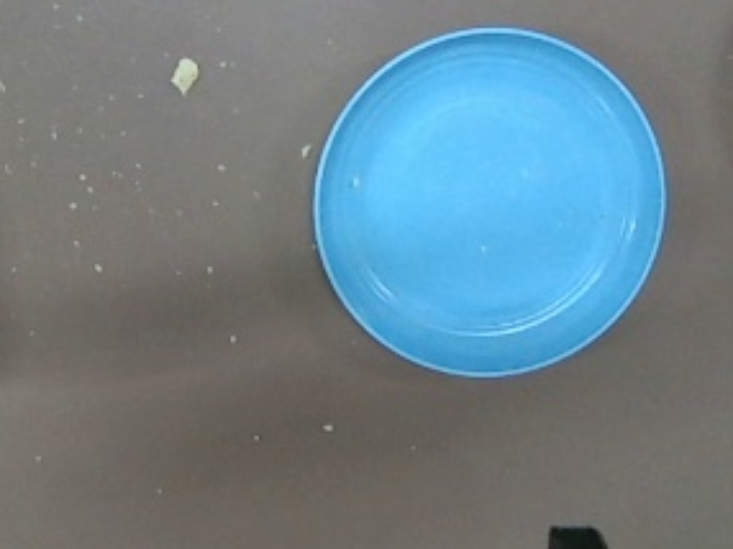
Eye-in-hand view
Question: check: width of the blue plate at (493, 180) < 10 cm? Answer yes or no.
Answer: No.

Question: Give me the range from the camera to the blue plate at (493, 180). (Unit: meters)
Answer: 0.577 m.

